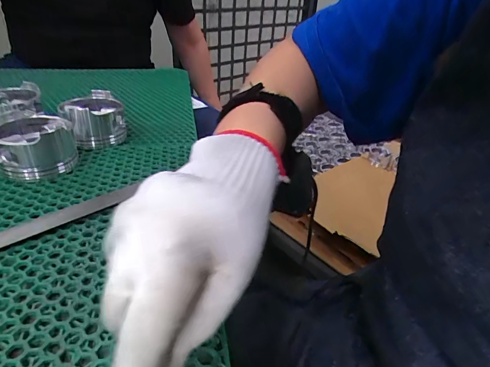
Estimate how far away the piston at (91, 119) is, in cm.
44.7
